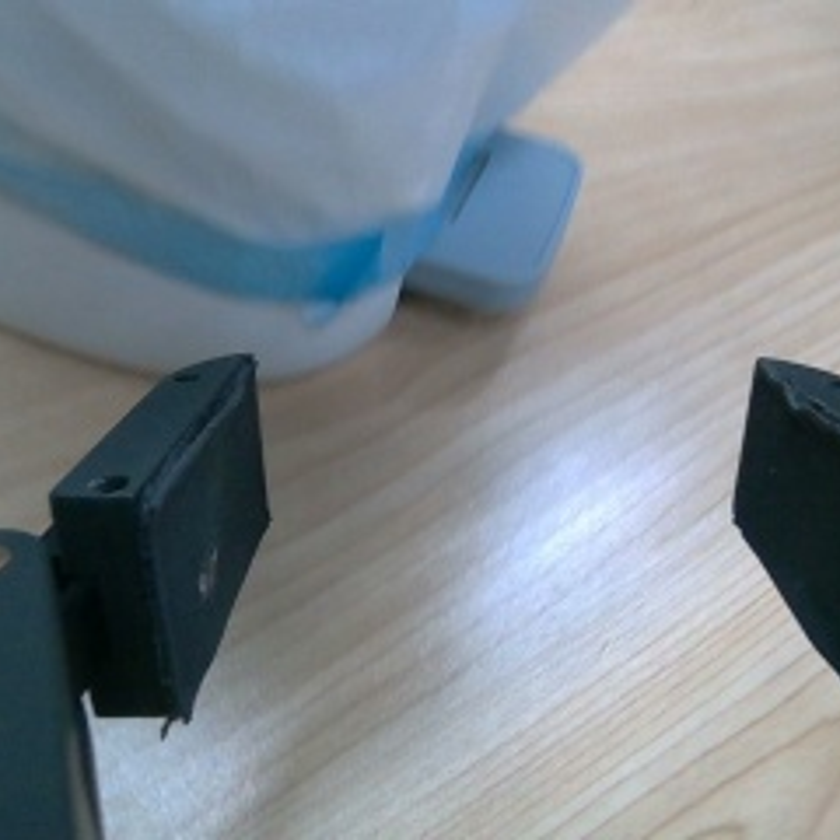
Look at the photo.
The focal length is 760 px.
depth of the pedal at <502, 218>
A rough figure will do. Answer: 20 cm.
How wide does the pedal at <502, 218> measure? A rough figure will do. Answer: 3 cm.
